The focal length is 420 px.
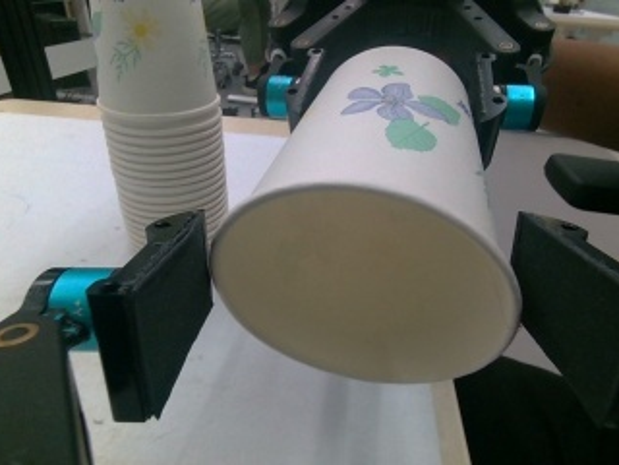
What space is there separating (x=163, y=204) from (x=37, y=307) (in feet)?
0.62

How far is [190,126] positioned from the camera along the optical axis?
0.24 metres

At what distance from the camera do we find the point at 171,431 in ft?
0.62

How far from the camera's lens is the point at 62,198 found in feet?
1.18

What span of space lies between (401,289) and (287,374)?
0.453 feet

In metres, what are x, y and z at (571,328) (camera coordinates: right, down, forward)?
(0.050, 0.018, 0.078)

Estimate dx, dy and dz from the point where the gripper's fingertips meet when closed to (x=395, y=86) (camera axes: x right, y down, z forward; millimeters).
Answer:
(12, -49, 5)

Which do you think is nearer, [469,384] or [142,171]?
[142,171]

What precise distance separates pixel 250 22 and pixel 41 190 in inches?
106.08

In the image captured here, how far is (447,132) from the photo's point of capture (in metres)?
0.10

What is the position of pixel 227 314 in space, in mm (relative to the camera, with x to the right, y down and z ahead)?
(-48, 49, 250)

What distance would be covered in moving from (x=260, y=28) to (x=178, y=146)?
110.38 inches

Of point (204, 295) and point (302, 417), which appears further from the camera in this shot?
point (302, 417)

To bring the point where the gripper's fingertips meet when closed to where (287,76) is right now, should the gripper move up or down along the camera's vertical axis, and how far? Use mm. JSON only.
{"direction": "up", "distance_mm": 70}

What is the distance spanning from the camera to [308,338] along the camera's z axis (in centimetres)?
11.3

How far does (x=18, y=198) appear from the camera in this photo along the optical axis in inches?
13.97

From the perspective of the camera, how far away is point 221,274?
0.09 meters

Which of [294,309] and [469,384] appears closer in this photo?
[294,309]

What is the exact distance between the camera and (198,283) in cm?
9.7

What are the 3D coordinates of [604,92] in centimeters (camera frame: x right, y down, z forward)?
(20.1, -9.6, 27.8)

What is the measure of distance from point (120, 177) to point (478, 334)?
0.23m

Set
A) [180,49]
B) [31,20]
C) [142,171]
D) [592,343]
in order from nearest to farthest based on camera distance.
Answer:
[592,343]
[180,49]
[142,171]
[31,20]

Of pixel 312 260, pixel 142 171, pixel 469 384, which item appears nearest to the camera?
pixel 312 260

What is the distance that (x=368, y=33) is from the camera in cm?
18.0

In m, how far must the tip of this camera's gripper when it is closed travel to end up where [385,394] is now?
0.12

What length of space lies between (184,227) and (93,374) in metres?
0.16

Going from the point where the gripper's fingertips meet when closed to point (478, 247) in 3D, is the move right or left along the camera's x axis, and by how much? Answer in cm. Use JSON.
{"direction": "right", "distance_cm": 2.2}
